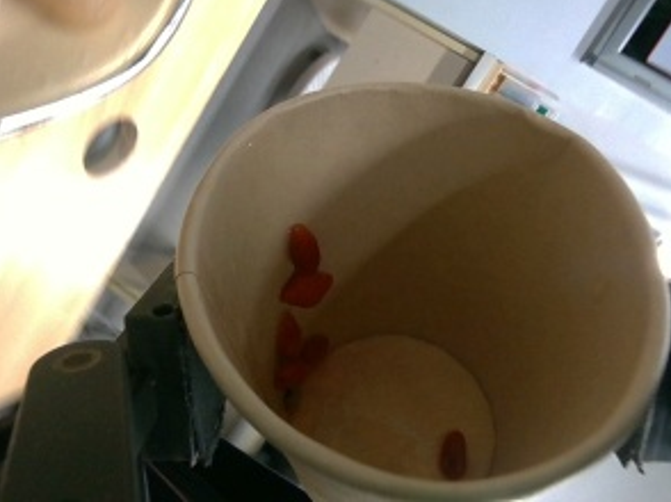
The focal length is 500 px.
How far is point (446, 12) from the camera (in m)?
1.403
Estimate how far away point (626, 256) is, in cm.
8.0
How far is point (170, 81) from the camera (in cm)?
37.3
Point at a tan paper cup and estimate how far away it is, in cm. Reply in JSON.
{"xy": [491, 318], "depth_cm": 13.7}
